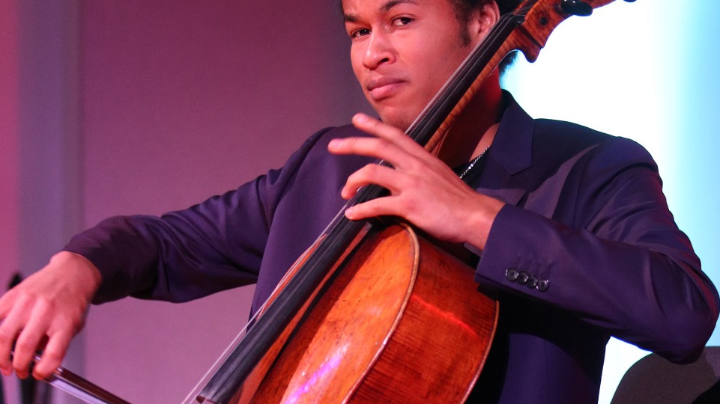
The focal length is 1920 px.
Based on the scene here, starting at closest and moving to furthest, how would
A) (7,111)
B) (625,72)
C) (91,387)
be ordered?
(91,387) → (625,72) → (7,111)

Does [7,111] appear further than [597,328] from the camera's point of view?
Yes

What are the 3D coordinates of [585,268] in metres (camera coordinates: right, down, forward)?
(0.23, 0.07, 1.99)

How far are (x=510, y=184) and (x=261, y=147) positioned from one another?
373 cm

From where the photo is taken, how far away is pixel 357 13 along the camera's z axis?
2.63m

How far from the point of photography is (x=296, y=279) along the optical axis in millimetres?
2203

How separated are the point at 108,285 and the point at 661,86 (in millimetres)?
2414

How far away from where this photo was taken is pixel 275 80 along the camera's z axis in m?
6.26

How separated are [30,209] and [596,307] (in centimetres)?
401

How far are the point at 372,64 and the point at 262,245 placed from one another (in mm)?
550

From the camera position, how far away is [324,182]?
9.36 ft

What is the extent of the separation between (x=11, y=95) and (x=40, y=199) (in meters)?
0.36

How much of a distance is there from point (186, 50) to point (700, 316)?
4065 mm

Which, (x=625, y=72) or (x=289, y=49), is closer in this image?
(x=625, y=72)

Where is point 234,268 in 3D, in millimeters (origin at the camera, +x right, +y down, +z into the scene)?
(-199, 106, 3036)

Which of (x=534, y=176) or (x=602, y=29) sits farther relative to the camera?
(x=602, y=29)

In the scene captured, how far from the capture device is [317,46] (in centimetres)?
645

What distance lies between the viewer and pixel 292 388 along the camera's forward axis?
1998 mm

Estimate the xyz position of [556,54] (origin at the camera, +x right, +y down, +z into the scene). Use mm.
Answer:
(518, -389, 5064)

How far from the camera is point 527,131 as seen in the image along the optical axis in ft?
8.60

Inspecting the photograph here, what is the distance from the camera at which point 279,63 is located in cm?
629

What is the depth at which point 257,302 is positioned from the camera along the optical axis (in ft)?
8.76

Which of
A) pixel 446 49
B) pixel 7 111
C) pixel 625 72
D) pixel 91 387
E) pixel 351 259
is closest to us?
pixel 91 387
